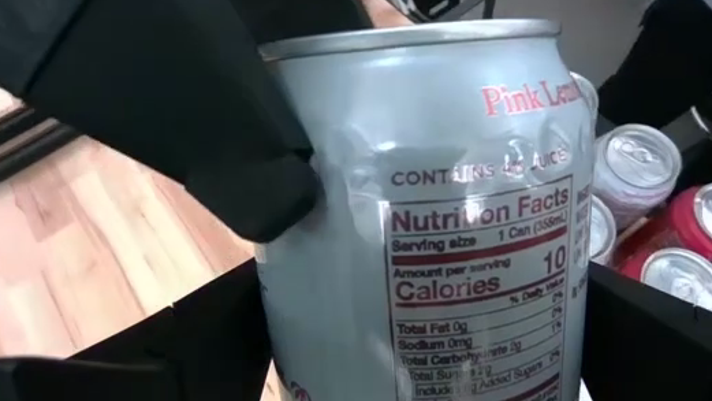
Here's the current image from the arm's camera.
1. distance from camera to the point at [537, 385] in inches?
around 3.0 in
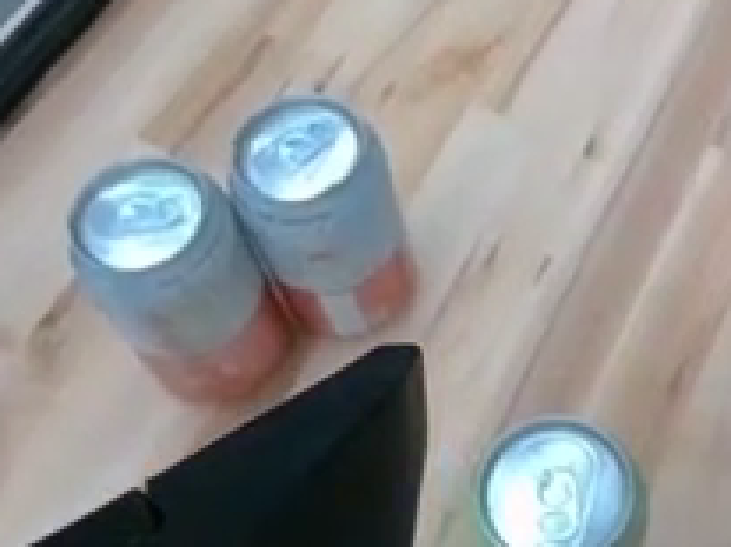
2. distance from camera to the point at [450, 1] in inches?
around 26.8 in
